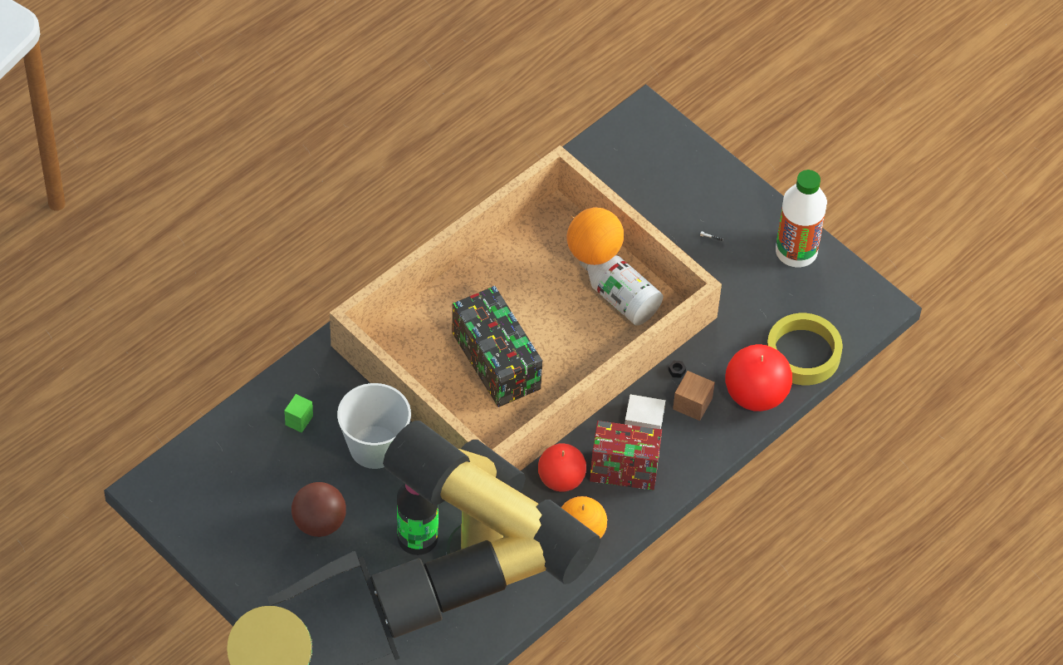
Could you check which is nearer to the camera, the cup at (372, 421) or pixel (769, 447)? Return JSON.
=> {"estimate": "cup at (372, 421)"}
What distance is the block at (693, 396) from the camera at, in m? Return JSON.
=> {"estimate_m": 3.80}
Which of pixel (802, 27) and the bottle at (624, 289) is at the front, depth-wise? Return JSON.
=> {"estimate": "bottle at (624, 289)"}
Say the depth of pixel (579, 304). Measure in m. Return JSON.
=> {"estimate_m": 3.91}
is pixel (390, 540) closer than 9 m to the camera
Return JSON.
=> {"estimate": true}
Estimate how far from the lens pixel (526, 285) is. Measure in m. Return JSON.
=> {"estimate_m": 3.93}
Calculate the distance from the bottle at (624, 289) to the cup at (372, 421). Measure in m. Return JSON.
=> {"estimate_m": 0.37}
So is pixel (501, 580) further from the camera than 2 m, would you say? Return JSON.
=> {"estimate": true}
